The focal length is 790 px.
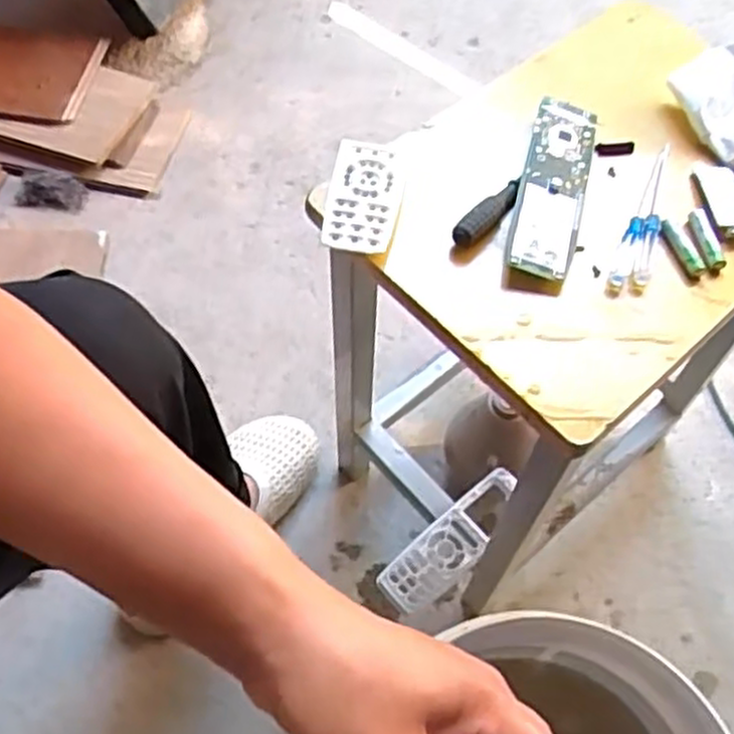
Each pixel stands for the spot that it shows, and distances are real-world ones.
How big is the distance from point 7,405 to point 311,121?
3.016 feet

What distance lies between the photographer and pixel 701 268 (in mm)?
464

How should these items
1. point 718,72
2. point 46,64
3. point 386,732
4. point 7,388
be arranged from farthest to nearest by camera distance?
point 46,64
point 718,72
point 7,388
point 386,732

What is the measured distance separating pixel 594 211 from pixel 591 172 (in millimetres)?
34

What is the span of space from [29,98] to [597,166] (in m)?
0.856

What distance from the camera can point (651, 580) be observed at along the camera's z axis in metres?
0.808

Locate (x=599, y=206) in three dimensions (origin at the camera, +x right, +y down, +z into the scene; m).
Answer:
(0.148, -0.102, 0.490)

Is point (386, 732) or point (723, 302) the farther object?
point (723, 302)

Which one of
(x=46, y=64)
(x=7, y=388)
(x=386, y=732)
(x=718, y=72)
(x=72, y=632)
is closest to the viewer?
(x=386, y=732)

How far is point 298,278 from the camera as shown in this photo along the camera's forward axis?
101.5 cm

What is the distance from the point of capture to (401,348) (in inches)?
37.76

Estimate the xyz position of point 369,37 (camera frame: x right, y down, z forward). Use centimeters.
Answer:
(0.5, -52.9, 125.8)

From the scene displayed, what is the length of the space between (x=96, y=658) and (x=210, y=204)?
1.874 ft

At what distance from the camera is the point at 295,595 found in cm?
28.5

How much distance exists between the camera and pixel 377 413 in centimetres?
81.5

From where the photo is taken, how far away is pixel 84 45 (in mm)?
1141

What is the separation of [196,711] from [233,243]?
0.562 meters

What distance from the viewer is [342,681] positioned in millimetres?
271

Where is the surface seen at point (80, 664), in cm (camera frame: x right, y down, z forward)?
(-27.0, 28.2, 77.4)

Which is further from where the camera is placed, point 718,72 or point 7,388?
point 718,72

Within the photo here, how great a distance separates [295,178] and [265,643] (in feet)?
2.920

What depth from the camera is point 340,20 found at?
126.8cm

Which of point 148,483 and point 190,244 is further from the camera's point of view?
point 190,244
